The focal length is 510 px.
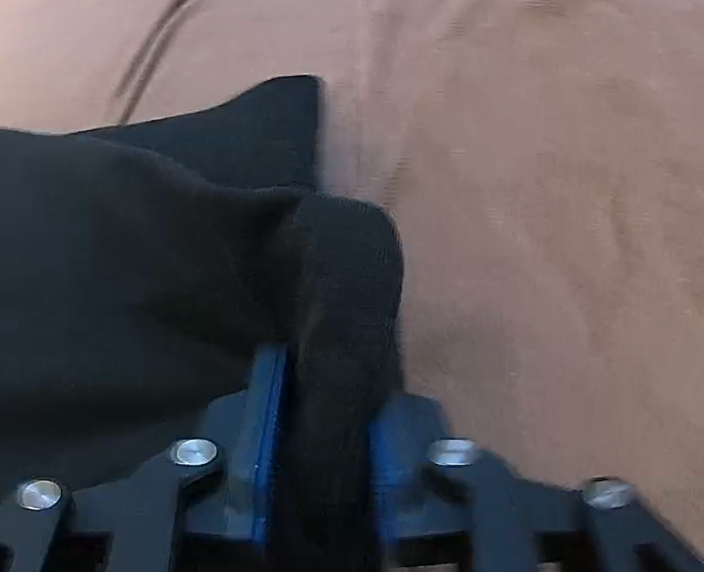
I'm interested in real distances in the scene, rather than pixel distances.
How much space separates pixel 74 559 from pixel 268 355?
0.061m

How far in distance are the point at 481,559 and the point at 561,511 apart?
0.020 m

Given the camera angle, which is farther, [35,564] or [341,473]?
[341,473]

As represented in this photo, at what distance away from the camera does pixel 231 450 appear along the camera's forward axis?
0.084 meters

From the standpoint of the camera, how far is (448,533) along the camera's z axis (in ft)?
0.232

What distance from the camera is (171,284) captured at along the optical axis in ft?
0.509

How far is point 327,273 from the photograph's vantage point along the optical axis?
0.124m

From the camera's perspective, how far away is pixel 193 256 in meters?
0.155

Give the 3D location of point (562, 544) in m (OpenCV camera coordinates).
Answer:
(0.033, 0.042, 0.071)

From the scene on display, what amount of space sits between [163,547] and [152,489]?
0.044 feet

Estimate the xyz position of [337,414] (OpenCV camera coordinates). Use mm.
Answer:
(-3, 26, 105)

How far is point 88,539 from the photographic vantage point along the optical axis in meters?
0.064

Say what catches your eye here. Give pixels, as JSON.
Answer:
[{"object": "black garment", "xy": [39, 289]}, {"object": "bedspread", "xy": [581, 81]}]

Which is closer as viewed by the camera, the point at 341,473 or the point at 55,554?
the point at 55,554

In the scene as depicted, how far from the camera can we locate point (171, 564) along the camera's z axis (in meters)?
0.058

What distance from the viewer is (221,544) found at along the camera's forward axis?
0.068 metres
